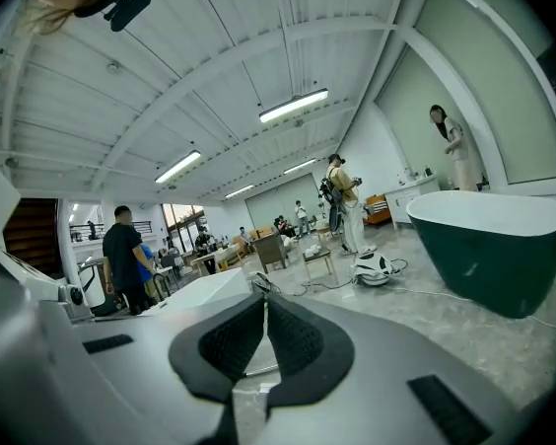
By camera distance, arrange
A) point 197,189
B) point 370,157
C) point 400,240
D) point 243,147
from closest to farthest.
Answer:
point 400,240, point 243,147, point 370,157, point 197,189

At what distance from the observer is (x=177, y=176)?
322.0 centimetres

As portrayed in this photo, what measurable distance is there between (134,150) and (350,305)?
377.1 centimetres

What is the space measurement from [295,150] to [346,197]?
3.08 metres

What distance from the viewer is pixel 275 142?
3636 mm

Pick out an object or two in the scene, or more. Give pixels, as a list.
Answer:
- green bathtub (500, 252)

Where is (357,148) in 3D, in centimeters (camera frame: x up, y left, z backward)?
(210.0, -231.9, -378.9)

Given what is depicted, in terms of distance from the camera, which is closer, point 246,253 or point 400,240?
point 400,240

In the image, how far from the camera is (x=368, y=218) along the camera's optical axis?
11.262ft

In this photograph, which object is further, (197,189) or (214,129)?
(197,189)

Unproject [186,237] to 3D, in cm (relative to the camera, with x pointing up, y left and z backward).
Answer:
(-55.9, 328.1, -479.4)

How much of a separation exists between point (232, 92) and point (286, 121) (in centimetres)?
148.6

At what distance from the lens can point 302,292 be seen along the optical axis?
1.83 m

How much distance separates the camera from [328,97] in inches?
96.16

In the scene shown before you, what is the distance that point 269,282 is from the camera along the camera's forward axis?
1919 mm

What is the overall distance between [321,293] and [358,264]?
0.53m

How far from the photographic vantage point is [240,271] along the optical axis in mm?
1702

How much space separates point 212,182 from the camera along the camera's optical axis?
439.0cm
